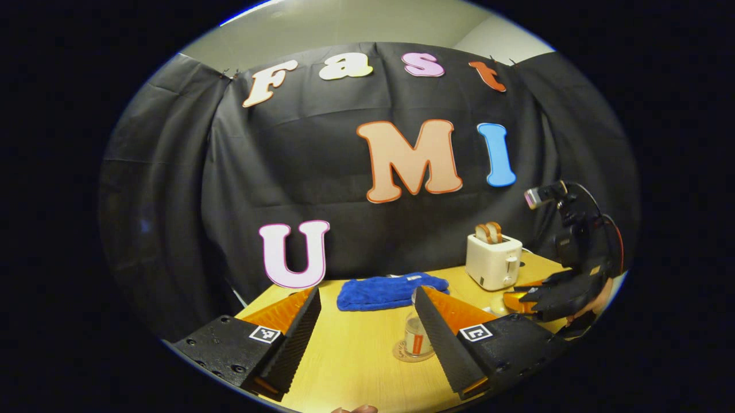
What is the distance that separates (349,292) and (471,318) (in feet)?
1.590

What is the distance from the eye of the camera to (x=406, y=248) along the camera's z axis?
647 mm

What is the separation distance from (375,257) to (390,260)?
0.057 m

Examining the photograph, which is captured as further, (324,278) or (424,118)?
(324,278)

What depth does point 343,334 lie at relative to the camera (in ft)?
1.113

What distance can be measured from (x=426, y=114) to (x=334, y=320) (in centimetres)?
83.6

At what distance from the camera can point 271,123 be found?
602 mm

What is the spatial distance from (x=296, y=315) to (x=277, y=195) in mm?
627

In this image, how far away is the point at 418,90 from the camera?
1.932 ft

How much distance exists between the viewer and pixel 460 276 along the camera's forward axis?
0.557 metres

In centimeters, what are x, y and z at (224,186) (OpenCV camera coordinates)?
(-62.4, -11.3, 62.2)

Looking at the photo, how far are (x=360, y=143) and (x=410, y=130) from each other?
0.618 ft

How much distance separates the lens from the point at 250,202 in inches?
24.88

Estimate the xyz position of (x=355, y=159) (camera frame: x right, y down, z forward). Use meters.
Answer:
(-0.042, -0.192, 0.604)

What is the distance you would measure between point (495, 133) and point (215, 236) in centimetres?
133.1

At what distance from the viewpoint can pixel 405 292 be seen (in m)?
0.491

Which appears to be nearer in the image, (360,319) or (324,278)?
(360,319)

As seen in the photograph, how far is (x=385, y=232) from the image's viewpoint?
0.638 meters

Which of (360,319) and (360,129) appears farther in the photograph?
(360,129)

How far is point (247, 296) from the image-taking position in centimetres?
65.5

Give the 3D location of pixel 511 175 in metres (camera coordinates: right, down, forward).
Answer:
(0.600, -0.156, 0.579)
